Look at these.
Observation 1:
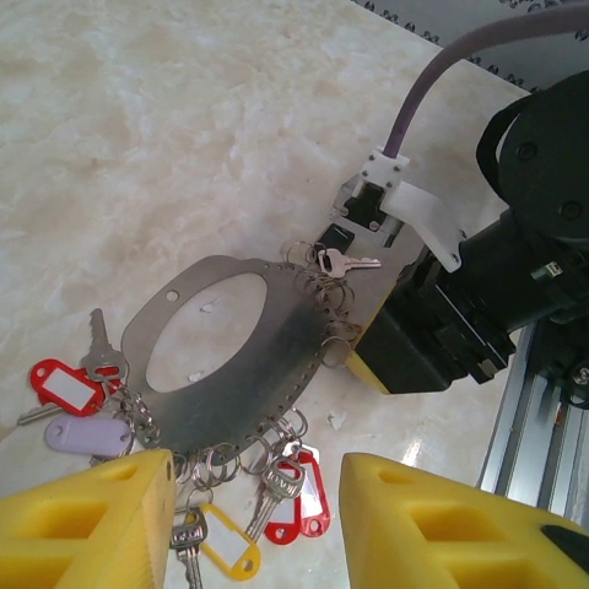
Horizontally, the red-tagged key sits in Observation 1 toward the left.
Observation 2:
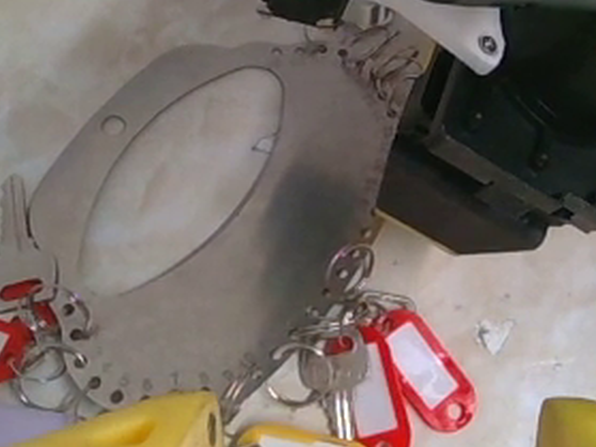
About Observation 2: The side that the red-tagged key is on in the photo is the right.
